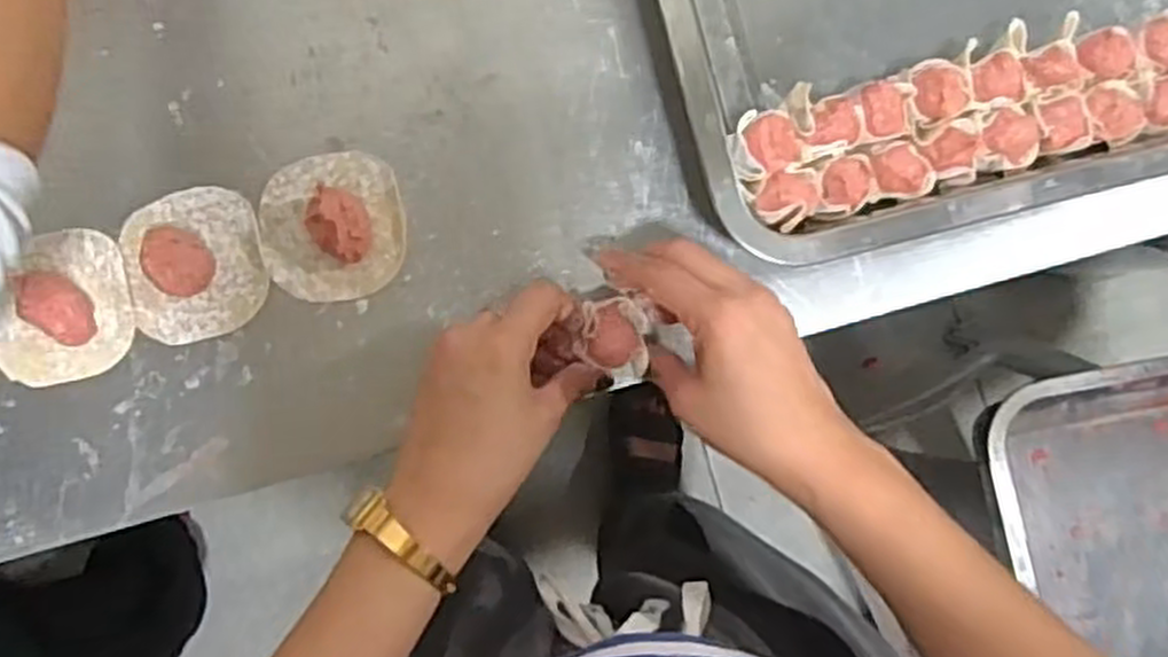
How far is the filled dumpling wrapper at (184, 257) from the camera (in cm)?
47.2
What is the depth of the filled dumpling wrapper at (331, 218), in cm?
47.2
